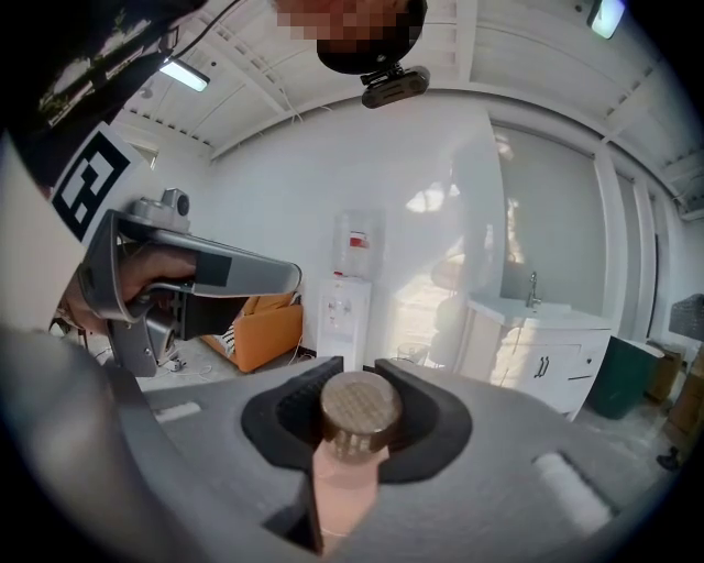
[request] Report the depth value at the surface at [275, 199]. I need it in cm.
[reply] about 164 cm
[request] Next, the distance between the surface at [440, 319] and the surface at [275, 199]. I need it in cm.
[reply] about 200 cm
[request] Nearer to camera: the surface at [253, 211], or the surface at [440, 319]?
[reply] the surface at [440, 319]
[request] Okay, the surface at [248, 200] versus the surface at [417, 338]: which one's closer to the camera?
[reply] the surface at [417, 338]
[request] Along the viewing direction, how far away is the surface at [446, 343], in cm?
[reply] about 116 cm
[request] Could you estimate how far the surface at [408, 272] is from the camera, in cm?
[reply] about 125 cm
